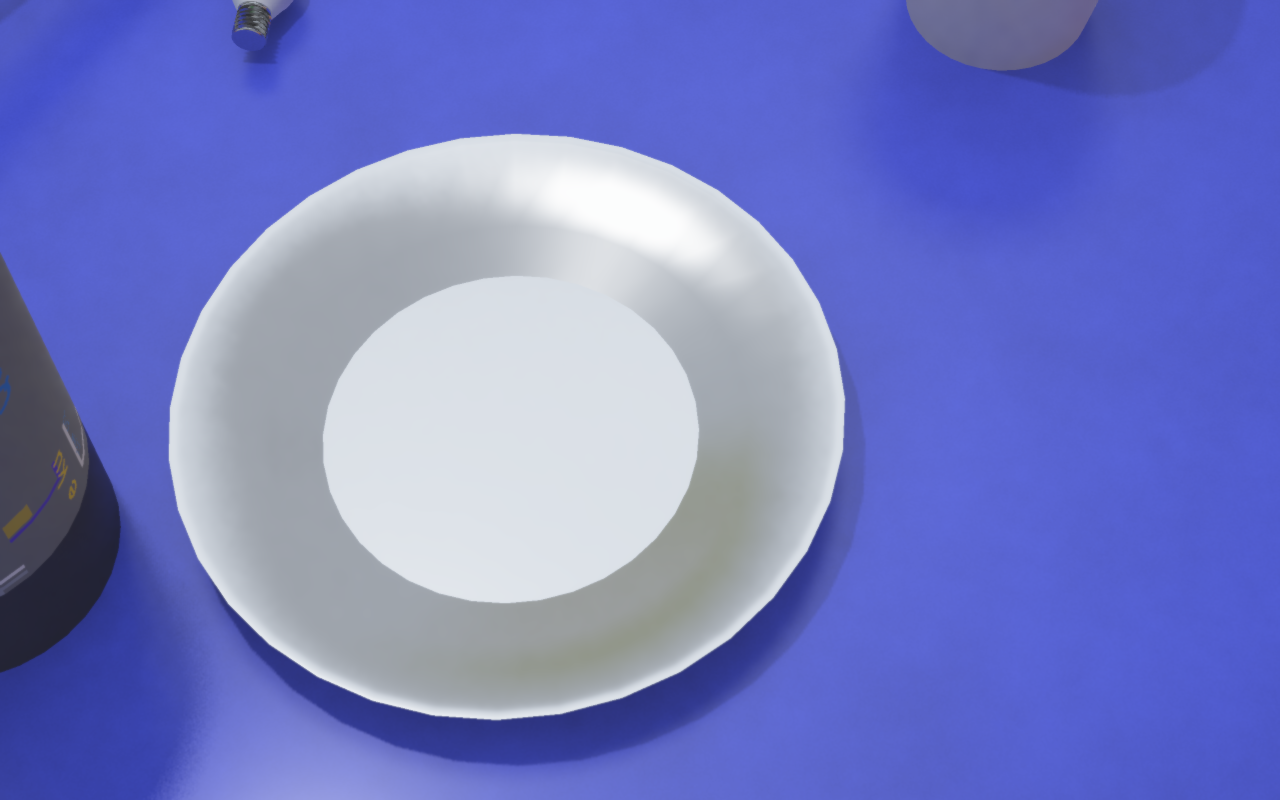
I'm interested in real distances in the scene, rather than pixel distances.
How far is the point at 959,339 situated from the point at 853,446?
5.1cm

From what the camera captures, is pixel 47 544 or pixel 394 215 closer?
pixel 47 544

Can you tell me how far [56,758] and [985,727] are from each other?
0.261 m

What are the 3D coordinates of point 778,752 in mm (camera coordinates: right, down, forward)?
(39, 98, 601)

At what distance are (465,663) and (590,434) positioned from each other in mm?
86

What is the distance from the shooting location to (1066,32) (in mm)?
711

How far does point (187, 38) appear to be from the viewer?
0.737 metres

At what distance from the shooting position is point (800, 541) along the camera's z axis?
0.611m

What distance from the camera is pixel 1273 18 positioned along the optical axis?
732 millimetres

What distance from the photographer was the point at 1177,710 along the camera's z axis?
1.986 ft

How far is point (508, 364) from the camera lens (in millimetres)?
663

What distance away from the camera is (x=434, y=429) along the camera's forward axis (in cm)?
65.2

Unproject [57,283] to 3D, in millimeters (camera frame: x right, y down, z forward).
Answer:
(-186, -37, 686)

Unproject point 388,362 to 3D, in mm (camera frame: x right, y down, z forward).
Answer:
(-78, -12, 664)

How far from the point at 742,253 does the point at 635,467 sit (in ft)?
0.251

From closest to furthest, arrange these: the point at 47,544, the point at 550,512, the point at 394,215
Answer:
the point at 47,544, the point at 550,512, the point at 394,215

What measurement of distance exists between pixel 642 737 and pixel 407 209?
188mm

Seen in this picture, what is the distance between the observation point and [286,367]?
0.657 metres

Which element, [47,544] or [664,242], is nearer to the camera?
[47,544]

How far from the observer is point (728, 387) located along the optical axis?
0.652 metres

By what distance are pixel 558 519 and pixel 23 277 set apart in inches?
7.69

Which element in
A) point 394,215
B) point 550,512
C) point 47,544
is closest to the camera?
point 47,544
